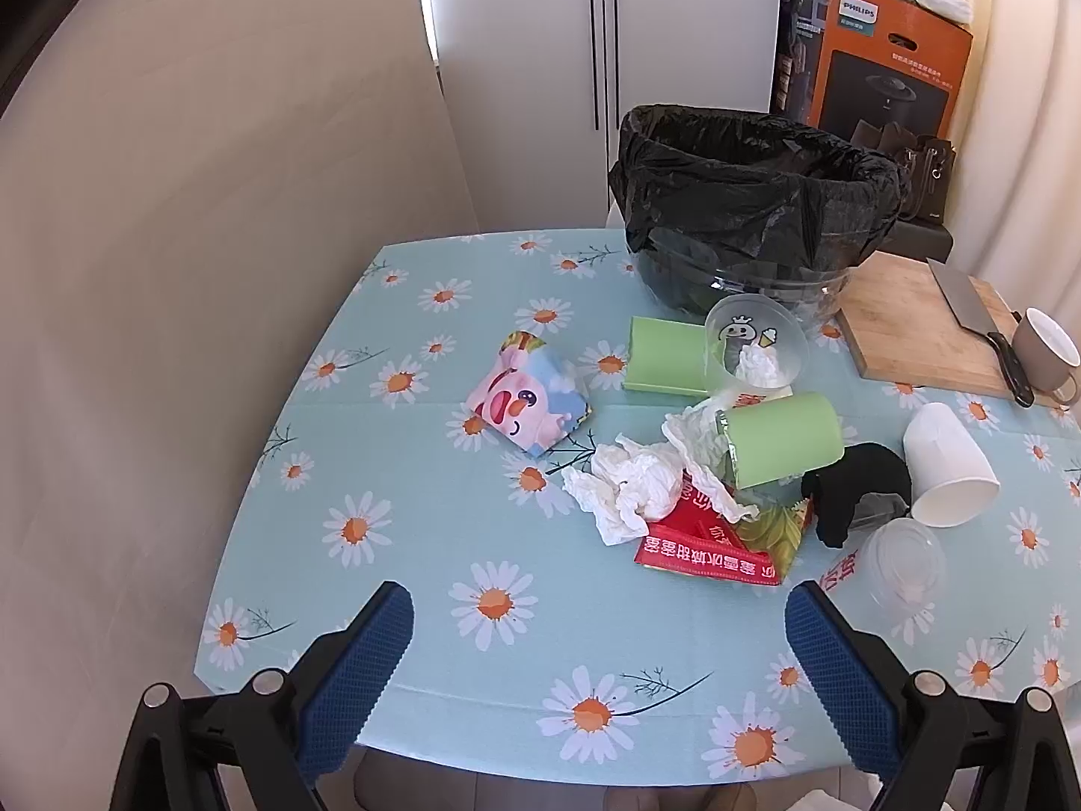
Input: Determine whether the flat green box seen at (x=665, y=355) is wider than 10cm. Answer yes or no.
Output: No.
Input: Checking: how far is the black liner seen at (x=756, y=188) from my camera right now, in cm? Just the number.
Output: 27.0
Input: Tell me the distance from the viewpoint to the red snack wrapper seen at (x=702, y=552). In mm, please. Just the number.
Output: 283
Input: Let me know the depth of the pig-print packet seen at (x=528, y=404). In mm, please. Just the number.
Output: 356
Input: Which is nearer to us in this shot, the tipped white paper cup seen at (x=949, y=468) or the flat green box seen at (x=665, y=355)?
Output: tipped white paper cup
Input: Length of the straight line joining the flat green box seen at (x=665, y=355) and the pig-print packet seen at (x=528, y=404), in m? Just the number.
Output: 0.125
